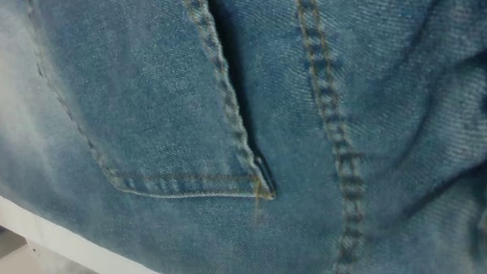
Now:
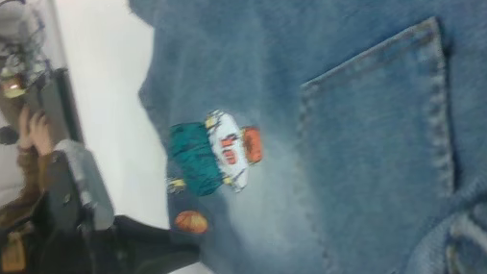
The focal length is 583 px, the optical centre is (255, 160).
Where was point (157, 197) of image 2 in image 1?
out of view
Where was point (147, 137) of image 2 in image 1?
out of view
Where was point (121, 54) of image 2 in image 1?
out of view
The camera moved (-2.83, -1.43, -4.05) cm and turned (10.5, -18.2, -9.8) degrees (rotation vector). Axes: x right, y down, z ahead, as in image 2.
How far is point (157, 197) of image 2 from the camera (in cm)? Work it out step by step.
In image 1: out of view, so can't triangulate
Depth by eye: about 63.6 cm
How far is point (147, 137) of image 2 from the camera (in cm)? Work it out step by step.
In image 1: out of view, so can't triangulate
Depth by eye: about 61.5 cm
